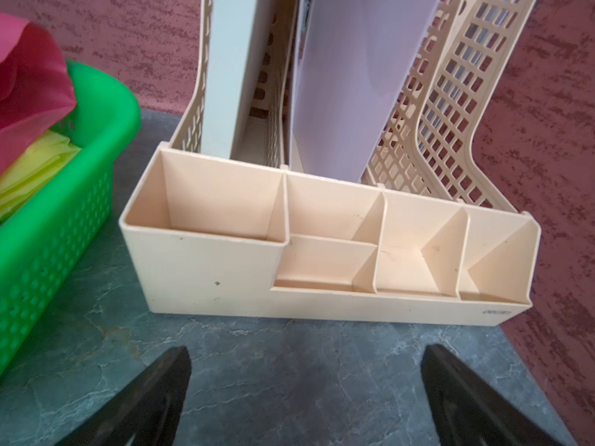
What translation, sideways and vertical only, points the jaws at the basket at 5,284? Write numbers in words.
left by eleven centimetres and up by three centimetres
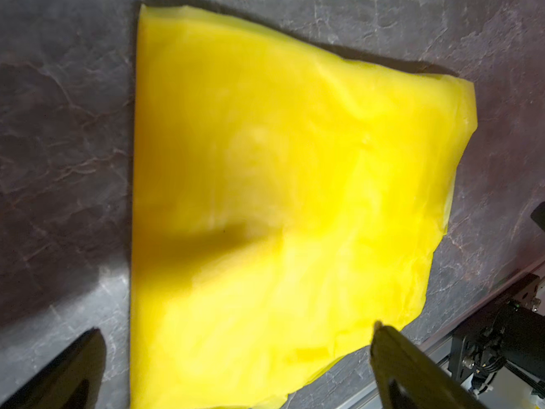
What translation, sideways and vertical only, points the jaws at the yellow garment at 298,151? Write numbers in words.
right by three centimetres and up by four centimetres
